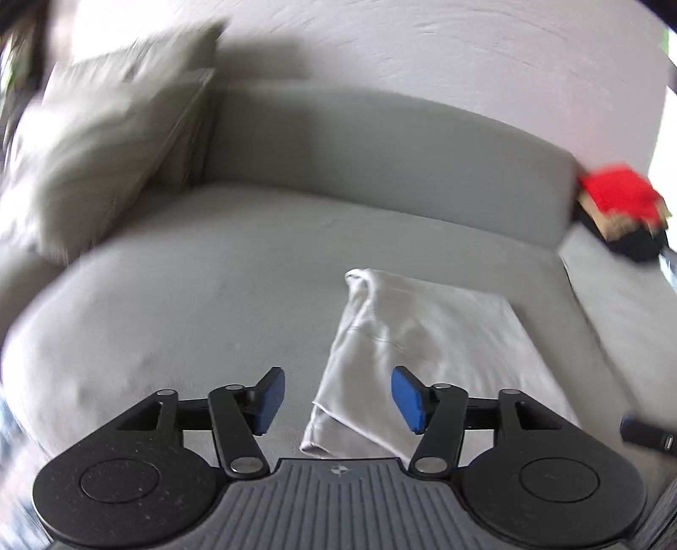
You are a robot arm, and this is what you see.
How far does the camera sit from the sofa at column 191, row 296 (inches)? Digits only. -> 9.3
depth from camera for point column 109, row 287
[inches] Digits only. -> 8.8
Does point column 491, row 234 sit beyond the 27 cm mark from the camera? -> yes
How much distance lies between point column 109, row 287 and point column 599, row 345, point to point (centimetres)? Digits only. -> 54.1
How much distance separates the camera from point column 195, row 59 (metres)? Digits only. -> 0.421
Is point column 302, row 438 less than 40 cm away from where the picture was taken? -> yes
